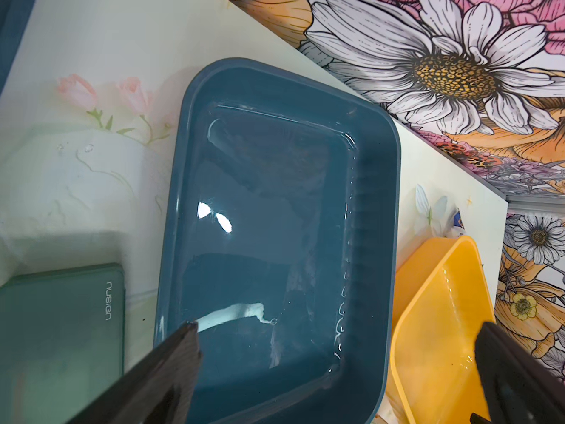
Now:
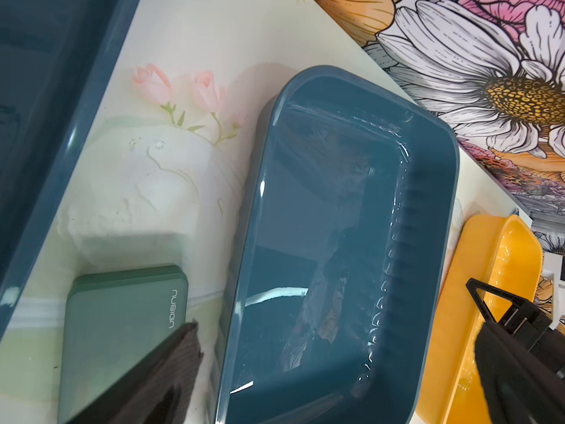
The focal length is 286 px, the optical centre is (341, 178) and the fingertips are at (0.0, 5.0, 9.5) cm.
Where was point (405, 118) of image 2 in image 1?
[348, 110]
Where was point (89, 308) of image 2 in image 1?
[14, 305]
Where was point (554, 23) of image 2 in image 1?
out of view
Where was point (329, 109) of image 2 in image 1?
[259, 104]
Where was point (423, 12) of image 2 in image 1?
[333, 4]
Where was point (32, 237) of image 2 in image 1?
out of view
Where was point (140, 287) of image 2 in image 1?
[71, 281]
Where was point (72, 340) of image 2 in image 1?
[0, 338]
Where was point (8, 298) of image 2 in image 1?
out of view
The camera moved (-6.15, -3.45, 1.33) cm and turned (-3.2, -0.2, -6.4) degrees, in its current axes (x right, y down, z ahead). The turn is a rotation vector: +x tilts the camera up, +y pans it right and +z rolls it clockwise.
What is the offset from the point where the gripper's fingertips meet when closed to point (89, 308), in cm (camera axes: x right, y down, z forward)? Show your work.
Same point in image 1: (14, 305)
Lens distortion: small
Corrected for the turn = (14, 305) rotated by (3.2, 0.2, 6.4) degrees = (12, 250)
Disparity in x = 12 - 89 = -77 px
Pixels from centre = 12 - 341 = -329 px
Depth = (focal length × move right - pixels from centre × move ahead) / disparity = (286 × (-6.15) - (-329) × 1.33) / (-77) = (-1758.9 - (-437.57)) / (-77) = -1321.33 / (-77) = 17.2 cm
Right of the camera ≈ -15.2 cm
Down from the camera ≈ 7.3 cm
Offset = (right, down, depth) - fingertips = (-15.2, 7.3, 17.2) - (0.0, 5.0, 9.5) = (-15.2, 2.3, 7.7) cm
If I closed now, would that point be between the fingertips? no
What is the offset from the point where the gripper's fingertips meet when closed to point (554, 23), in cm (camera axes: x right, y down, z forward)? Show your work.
Same point in image 1: out of view, so can't triangulate
Depth ≈ 21.9 cm
Right of the camera ≈ 16.4 cm
Down from the camera ≈ -11.1 cm
Offset = (right, down, depth) - fingertips = (16.4, -11.1, 21.9) - (0.0, 5.0, 9.5) = (16.4, -16.1, 12.4) cm
If I closed now, would that point be between the fingertips? no
